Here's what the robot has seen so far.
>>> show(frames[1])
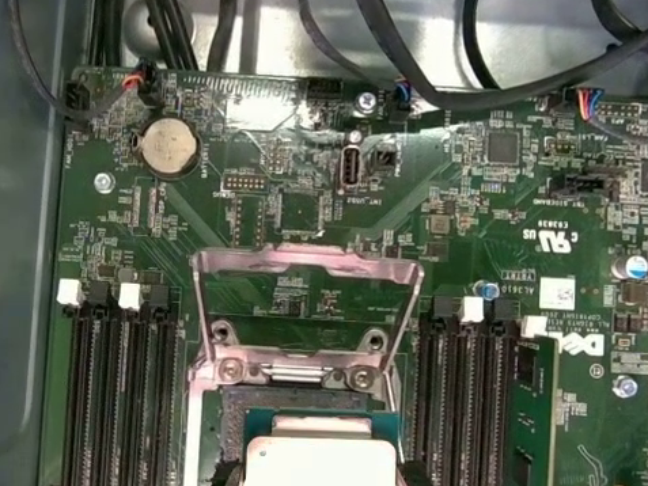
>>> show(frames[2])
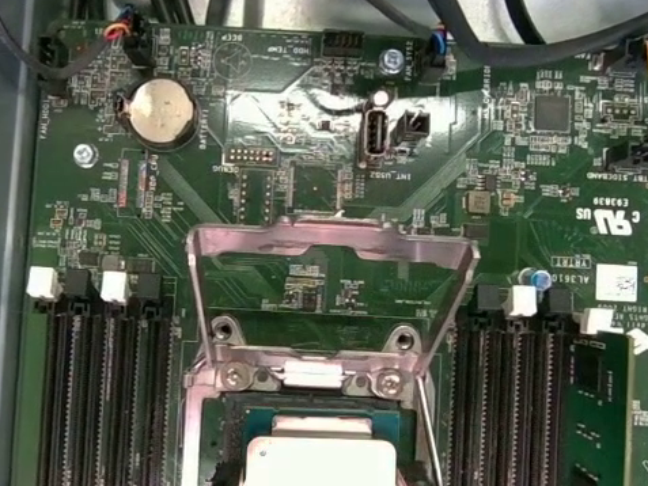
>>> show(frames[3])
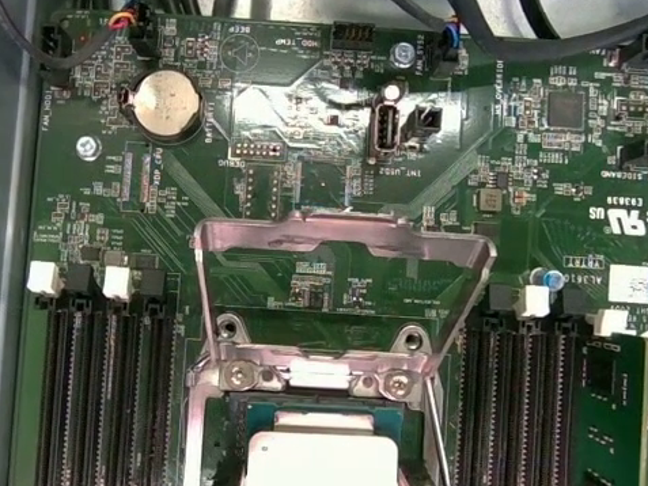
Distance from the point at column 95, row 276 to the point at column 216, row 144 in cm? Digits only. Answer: 5.4
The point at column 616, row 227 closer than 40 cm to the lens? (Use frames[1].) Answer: Yes.
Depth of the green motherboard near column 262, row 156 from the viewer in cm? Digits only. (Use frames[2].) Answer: 16.8
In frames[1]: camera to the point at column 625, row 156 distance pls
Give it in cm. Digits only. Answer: 20.8
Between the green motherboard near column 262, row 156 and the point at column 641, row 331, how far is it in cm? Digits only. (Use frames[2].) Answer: 13.1
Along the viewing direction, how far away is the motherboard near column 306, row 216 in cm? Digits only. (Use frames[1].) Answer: 19.8
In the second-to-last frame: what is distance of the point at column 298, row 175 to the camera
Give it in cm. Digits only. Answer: 16.9
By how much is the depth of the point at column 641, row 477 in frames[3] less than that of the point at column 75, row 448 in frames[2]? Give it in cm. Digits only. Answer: 2.2
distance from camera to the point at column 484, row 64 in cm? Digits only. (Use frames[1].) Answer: 20.9
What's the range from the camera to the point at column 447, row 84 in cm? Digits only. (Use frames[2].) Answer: 17.5
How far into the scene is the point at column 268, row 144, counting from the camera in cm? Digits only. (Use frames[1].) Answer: 19.9
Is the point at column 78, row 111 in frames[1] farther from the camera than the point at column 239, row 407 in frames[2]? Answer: Yes.
